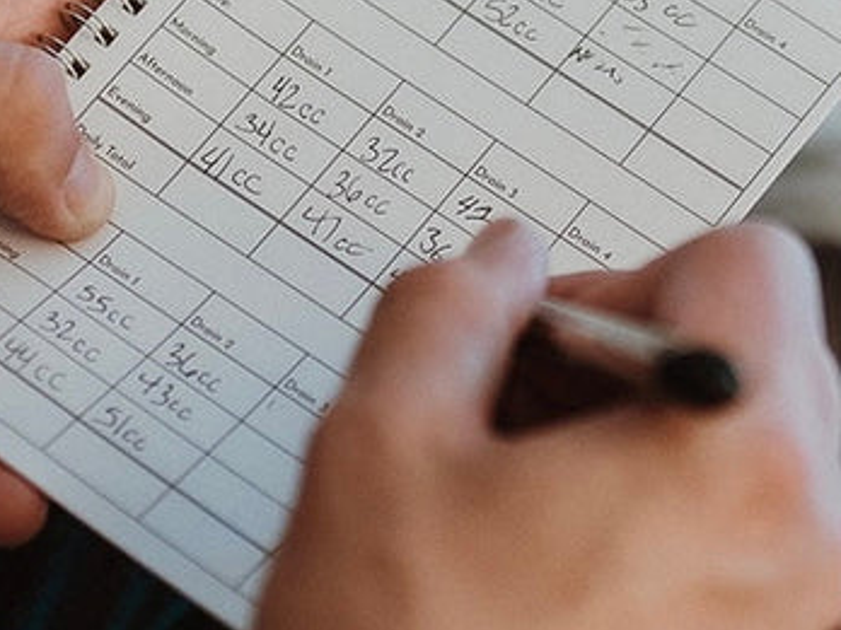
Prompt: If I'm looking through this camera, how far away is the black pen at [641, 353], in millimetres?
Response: 509mm.

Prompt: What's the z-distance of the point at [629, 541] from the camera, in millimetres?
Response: 509mm.

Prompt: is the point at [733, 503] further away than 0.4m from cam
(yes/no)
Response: Yes.

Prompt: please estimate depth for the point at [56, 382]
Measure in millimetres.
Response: 638mm.

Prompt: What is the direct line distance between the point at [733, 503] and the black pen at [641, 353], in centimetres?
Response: 3.3cm.

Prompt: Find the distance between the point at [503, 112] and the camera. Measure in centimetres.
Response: 68.6cm.

